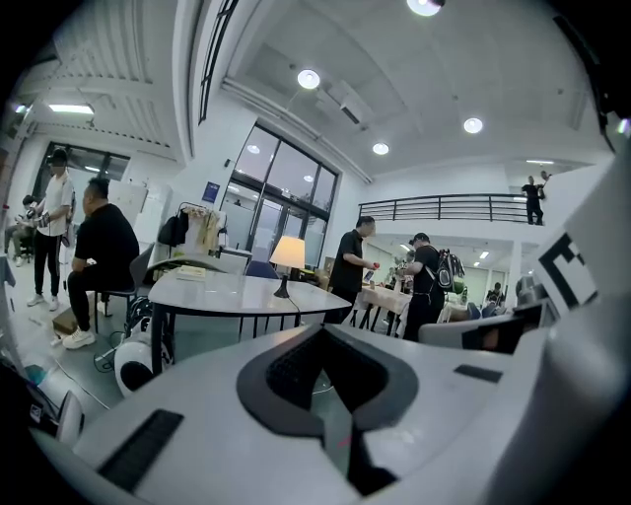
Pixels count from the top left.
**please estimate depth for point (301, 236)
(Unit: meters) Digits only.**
4.85

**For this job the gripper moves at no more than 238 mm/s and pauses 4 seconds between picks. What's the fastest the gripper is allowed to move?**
238 mm/s

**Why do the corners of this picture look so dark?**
Wide-angle lens vignetting

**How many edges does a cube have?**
Twelve

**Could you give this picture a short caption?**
People in a bright, busy workspace

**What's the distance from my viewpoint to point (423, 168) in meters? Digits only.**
4.23

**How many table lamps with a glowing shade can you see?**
Just one

